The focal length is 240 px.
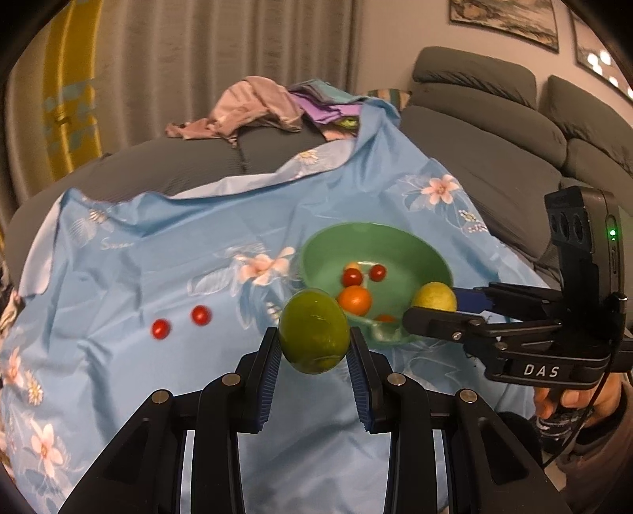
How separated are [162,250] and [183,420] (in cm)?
46.6

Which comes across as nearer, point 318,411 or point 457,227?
point 318,411

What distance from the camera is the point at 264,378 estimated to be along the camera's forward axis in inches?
3.15

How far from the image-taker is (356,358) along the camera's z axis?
0.303ft

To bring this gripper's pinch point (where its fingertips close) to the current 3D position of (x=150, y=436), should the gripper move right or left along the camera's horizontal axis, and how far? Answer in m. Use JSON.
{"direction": "left", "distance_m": 0.046}

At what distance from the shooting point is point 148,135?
2.240ft

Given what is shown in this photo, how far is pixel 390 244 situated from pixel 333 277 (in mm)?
109

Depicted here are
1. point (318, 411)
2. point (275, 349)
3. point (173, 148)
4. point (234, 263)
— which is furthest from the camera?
point (173, 148)

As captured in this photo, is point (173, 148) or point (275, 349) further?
point (173, 148)

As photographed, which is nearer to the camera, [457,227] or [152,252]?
[152,252]

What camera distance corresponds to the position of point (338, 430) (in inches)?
7.24

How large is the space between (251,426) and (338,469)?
7.22 inches

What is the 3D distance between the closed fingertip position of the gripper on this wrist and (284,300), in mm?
208

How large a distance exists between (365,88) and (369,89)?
28 millimetres

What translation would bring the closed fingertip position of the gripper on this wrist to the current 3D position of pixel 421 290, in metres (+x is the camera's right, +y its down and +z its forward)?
(0.073, -0.022, 0.025)

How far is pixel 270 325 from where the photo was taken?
0.286 metres

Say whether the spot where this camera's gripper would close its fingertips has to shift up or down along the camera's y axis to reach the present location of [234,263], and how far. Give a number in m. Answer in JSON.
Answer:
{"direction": "up", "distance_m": 0.046}

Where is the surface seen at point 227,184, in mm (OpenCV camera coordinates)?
(-219, -216, 553)

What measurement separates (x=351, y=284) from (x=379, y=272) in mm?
55

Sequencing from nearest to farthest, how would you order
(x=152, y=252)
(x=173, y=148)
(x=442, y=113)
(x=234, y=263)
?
(x=234, y=263) → (x=152, y=252) → (x=173, y=148) → (x=442, y=113)

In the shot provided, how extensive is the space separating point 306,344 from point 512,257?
0.631 m

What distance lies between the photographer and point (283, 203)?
0.573m

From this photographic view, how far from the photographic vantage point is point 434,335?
5.19 inches

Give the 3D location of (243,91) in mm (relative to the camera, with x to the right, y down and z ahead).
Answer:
(-202, -503, 527)

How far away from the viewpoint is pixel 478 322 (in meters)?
0.112

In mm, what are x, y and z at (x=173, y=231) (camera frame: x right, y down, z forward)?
(-326, -92, 488)

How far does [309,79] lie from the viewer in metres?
1.014
